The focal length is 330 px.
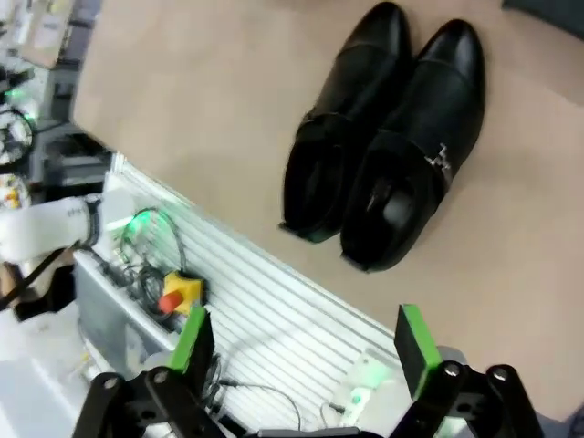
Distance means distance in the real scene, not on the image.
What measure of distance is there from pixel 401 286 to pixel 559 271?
0.184m

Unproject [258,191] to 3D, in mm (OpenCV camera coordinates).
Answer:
(-45, -46, 439)

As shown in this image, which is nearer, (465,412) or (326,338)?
(465,412)

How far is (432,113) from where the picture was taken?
0.827 ft

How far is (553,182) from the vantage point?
259 mm

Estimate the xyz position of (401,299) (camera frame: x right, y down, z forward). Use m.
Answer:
(0.124, 0.085, 0.360)

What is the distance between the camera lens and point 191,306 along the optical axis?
26.67 inches

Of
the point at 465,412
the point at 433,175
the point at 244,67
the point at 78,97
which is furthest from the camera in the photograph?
the point at 78,97

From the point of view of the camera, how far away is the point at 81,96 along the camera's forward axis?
670mm

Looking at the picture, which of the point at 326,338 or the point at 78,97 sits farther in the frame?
the point at 78,97

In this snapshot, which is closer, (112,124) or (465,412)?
(465,412)

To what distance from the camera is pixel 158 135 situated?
529 millimetres

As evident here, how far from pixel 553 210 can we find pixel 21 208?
2.862 ft

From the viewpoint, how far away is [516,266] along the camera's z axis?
290 mm

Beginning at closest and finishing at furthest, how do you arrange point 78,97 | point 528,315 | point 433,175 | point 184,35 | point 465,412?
point 465,412
point 433,175
point 528,315
point 184,35
point 78,97

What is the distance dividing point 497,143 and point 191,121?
42.8 cm

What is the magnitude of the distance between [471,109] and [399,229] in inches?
5.32

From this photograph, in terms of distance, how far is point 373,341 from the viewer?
526 millimetres

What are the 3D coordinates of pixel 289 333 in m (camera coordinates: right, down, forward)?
(-0.006, 0.208, 0.614)

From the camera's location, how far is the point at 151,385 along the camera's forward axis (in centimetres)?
8.7

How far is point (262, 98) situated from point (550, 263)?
1.316ft

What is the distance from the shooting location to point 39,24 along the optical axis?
113.0 cm

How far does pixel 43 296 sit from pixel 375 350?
7.939ft
